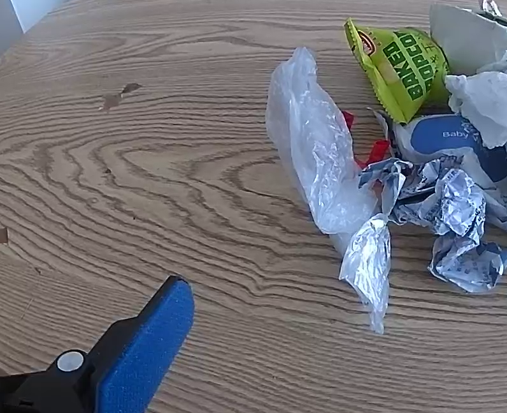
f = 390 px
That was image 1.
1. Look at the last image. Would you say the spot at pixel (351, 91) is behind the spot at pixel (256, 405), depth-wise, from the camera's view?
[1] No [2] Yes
[2]
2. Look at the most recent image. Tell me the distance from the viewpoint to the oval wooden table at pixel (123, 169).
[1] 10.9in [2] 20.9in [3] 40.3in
[1]
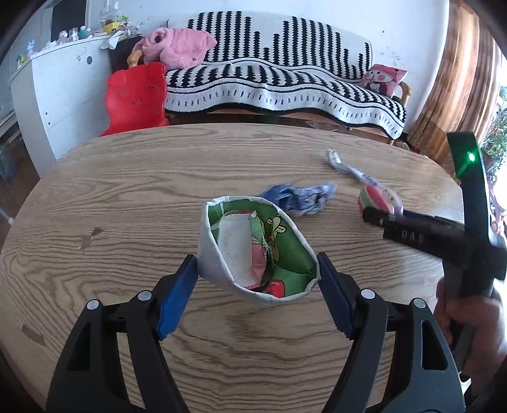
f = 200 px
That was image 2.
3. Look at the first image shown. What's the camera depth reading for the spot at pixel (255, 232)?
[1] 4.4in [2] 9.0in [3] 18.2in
[2]
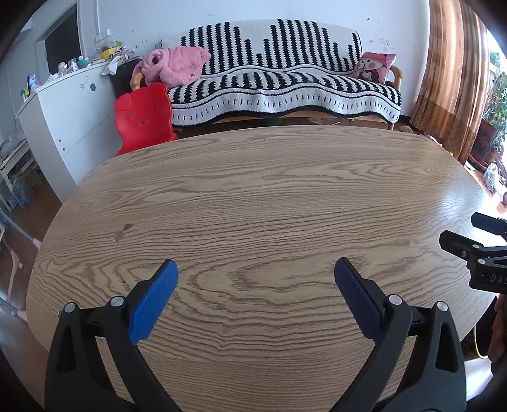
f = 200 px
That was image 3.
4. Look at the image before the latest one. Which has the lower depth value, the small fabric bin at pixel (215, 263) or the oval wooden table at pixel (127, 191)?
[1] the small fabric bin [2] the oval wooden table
[1]
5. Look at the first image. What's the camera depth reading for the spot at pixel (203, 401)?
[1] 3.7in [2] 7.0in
[2]
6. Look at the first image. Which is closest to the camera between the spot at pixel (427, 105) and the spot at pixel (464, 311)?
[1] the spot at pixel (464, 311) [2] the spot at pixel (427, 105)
[1]
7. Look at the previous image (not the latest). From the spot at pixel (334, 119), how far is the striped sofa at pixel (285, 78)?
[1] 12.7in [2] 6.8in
[1]
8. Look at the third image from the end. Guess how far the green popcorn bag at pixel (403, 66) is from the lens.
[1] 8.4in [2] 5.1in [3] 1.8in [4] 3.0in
[1]
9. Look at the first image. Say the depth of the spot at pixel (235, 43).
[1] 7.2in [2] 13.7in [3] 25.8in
[2]
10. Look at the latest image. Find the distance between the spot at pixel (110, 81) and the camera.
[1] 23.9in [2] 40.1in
[2]
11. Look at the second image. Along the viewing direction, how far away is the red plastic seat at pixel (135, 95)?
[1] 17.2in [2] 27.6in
[2]
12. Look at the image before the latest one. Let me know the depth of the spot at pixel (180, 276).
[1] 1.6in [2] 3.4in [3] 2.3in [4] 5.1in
[2]
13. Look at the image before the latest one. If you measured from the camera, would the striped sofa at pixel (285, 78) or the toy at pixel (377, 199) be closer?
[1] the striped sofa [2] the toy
[2]
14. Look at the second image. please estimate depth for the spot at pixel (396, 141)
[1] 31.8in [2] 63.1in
[2]
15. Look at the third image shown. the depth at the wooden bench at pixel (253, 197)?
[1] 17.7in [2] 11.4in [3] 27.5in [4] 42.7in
[2]
